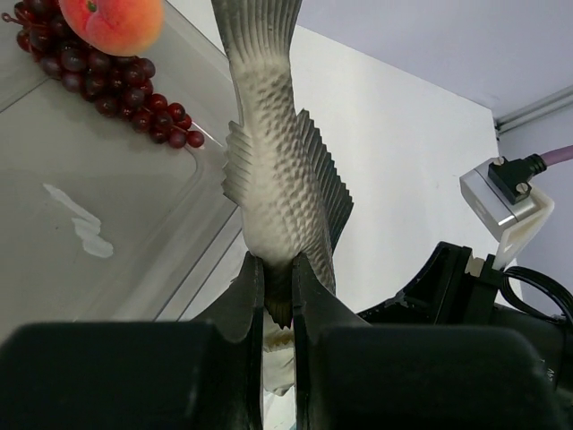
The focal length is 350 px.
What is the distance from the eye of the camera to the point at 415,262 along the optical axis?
1.823 ft

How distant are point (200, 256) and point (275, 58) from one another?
0.304 metres

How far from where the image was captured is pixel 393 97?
24.71 inches

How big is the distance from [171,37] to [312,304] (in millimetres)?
410

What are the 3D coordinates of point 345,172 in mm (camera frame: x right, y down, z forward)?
(87, -69, 528)

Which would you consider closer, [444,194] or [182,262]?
[182,262]

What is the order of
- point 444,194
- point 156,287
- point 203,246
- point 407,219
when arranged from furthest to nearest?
1. point 444,194
2. point 407,219
3. point 203,246
4. point 156,287

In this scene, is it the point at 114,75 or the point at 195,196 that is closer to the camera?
the point at 114,75

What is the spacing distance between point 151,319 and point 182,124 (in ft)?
0.703

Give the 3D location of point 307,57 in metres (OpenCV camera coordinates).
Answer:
(0.031, -0.252, 0.546)

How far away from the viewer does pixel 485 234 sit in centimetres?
66.6

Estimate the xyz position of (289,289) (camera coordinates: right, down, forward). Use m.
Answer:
(0.001, 0.027, 0.132)

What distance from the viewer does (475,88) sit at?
0.711m

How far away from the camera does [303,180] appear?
13.2 cm

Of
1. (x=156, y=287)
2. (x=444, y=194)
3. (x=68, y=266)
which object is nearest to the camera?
(x=68, y=266)

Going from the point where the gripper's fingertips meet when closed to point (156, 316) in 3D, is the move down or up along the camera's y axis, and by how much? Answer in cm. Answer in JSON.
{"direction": "down", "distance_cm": 8.2}

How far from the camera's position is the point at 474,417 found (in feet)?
0.093

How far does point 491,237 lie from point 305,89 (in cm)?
45.9

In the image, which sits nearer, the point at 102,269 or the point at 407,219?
the point at 102,269

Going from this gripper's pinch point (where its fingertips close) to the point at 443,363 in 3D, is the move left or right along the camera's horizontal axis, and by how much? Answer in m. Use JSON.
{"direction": "right", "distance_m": 0.016}

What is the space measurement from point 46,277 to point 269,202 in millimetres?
296

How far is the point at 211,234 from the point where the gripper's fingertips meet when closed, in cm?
27.0

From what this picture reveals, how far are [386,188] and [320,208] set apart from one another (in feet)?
1.468

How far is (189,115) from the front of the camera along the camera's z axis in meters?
0.417

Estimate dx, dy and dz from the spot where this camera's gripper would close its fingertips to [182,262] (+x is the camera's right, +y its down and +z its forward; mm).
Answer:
(-114, 30, 232)

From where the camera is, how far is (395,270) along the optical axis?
53.1 centimetres

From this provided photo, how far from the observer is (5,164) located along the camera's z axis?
0.323 metres
